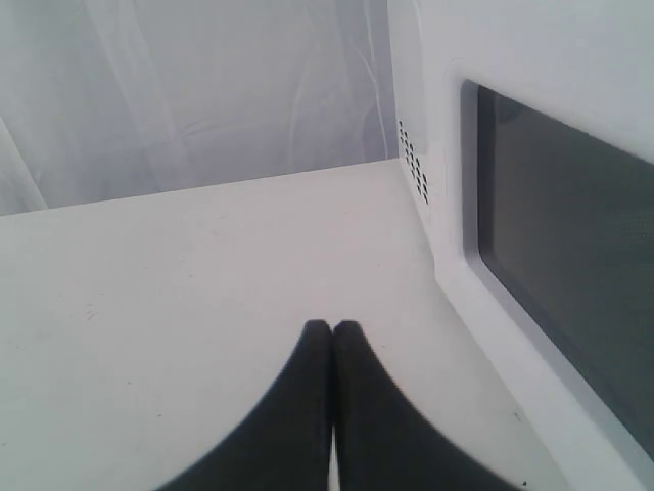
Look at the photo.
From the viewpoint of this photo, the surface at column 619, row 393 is 20.5 centimetres away.
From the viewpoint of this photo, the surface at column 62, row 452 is 35.0 centimetres away.
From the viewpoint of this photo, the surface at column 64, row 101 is 61.8 centimetres away.
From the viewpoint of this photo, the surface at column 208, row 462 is 6.5 centimetres away.
